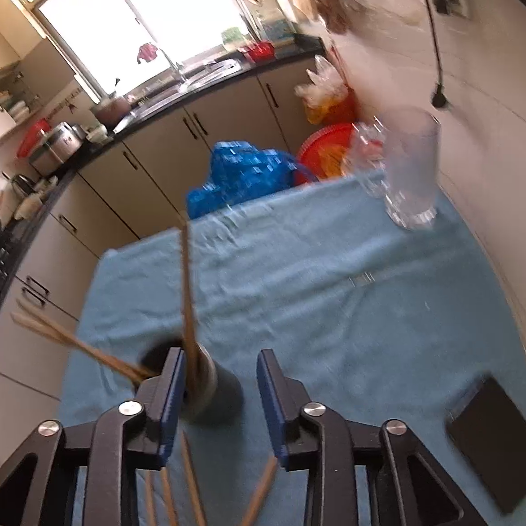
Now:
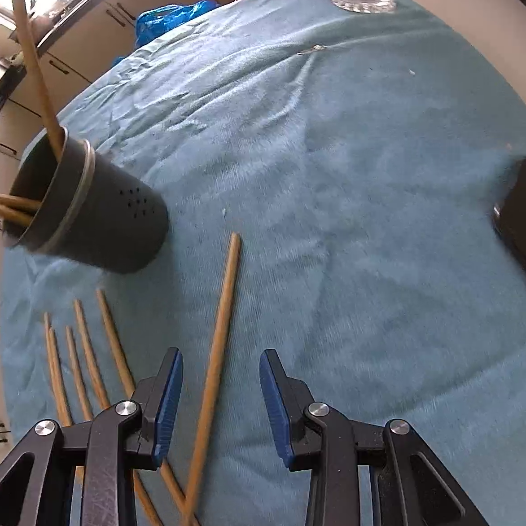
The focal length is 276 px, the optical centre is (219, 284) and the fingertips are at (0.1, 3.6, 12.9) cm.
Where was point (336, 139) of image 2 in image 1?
[362, 367]
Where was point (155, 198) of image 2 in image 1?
[236, 384]
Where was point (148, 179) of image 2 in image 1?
[230, 364]
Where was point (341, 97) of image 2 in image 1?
[372, 332]
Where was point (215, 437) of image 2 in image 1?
out of view
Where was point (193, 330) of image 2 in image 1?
[248, 473]
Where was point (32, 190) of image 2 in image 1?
[148, 360]
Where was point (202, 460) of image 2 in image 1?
out of view
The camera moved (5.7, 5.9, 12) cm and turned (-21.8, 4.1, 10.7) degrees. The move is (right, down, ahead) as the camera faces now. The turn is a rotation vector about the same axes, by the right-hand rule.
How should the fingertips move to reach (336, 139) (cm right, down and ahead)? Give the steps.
Match in image 1: (362, 367)
Lens distortion: too large to triangulate
Depth by eye: about 15.6 cm
Right of the camera: about 8.0 cm
Down from the camera: about -9.8 cm
From the fingertips = (right, down, depth) - fingertips = (8.0, -9.8, 15.6) - (0.1, 3.6, 12.9) = (7.9, -13.4, 2.7) cm
If I closed now, would that point be between the fingertips? no
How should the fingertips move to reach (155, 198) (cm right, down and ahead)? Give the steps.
Match in image 1: (236, 384)
Lens distortion: too large to triangulate
Depth by eye: about 19.3 cm
Right of the camera: about -4.7 cm
Down from the camera: about -6.3 cm
From the fingertips = (right, down, depth) - fingertips = (-4.7, -6.3, 19.3) - (0.1, 3.6, 12.9) = (-4.8, -9.9, 6.4) cm
If I closed now, would that point be between the fingertips? no
